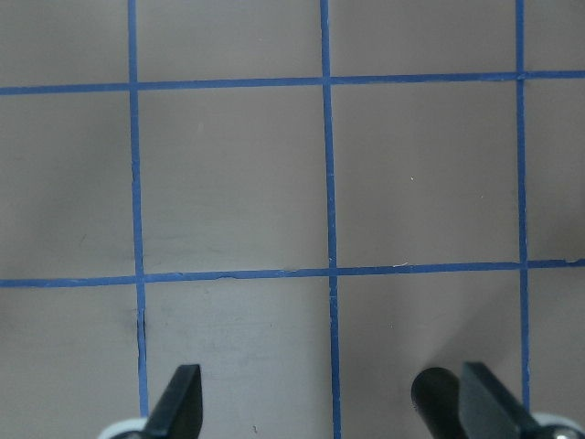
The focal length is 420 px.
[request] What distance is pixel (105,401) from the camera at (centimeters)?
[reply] 53 cm
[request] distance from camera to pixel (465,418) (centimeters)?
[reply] 14 cm
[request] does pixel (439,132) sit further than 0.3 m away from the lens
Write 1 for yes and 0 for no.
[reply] 1
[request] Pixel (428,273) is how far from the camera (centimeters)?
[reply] 53 cm
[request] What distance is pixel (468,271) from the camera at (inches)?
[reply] 21 in
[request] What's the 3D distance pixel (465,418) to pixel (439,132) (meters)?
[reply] 0.44 m
